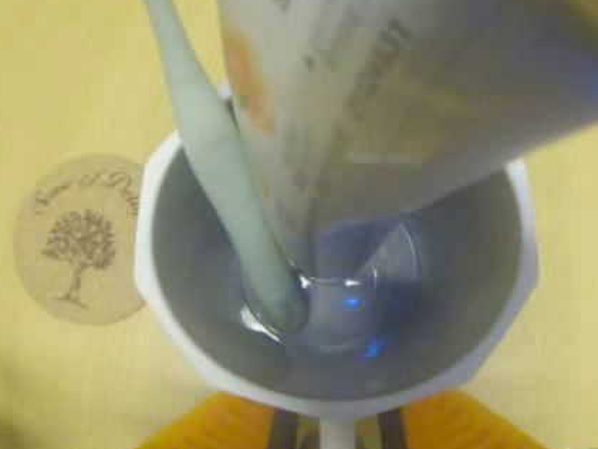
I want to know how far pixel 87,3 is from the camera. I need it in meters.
It's roughly 0.252 m from the lens.
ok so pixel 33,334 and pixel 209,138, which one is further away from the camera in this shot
Pixel 33,334 is farther.
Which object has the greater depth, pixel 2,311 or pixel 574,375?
Pixel 2,311.
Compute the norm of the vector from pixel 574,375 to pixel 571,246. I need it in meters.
It's about 0.067 m.
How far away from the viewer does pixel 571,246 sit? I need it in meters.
About 0.186 m from the camera.
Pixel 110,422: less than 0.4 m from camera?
Yes
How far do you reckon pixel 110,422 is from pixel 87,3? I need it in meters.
Just about 0.277 m.
